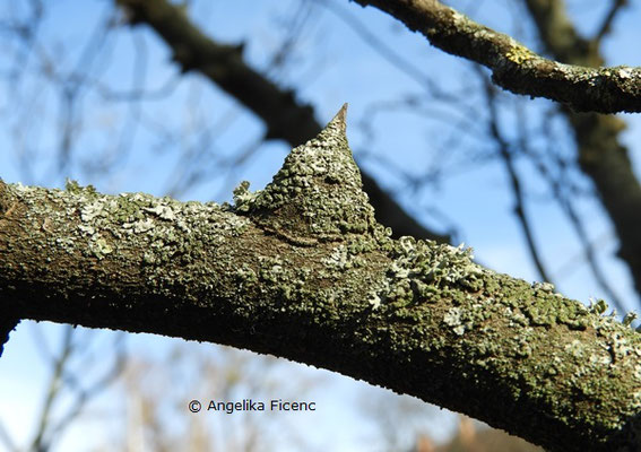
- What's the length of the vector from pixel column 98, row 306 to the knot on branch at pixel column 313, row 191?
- ~4.0 cm.
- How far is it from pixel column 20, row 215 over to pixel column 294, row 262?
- ~4.5 cm.
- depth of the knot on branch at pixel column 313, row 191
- ~18.3 cm.
